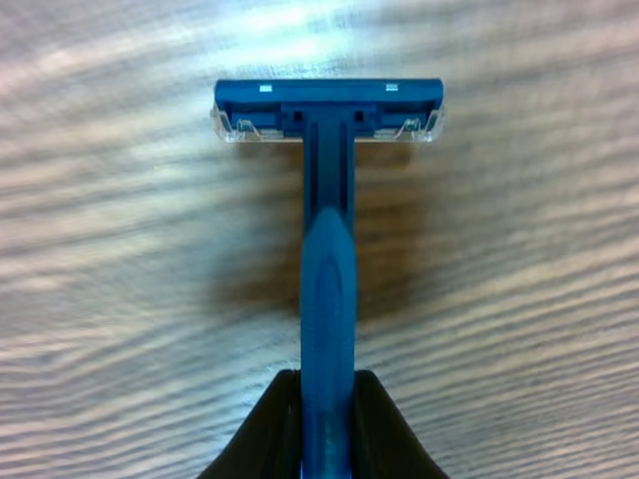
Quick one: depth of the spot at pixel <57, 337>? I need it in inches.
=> approx. 4.6 inches
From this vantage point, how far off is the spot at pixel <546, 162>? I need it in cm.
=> approx. 10.9 centimetres
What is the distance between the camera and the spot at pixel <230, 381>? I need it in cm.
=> approx. 12.0 centimetres
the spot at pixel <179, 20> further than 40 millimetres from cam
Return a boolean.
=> true
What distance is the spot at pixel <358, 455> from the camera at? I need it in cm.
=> approx. 7.1 centimetres
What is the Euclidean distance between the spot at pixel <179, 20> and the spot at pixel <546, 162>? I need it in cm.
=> approx. 9.7 centimetres
